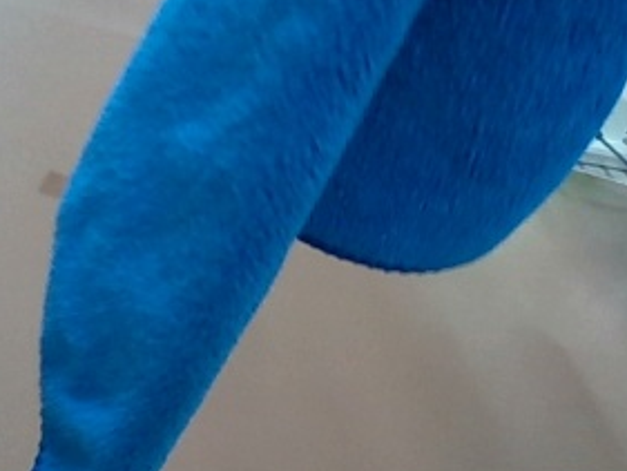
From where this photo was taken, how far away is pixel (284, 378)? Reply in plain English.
Depth: 54.2 cm.
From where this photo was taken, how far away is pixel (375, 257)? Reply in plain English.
Depth: 20.5 cm.
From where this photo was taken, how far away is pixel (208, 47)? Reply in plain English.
Depth: 15.2 cm.
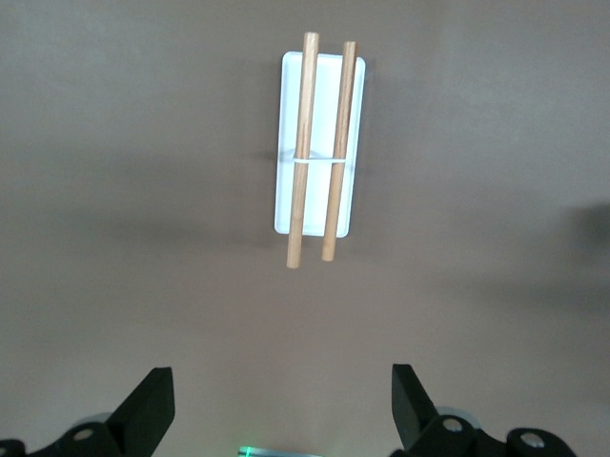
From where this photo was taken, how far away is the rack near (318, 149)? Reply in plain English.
Depth: 50.0 cm.
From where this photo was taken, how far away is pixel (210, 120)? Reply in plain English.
Depth: 49.3 cm.
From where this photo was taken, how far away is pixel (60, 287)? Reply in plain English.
Depth: 55.8 cm.
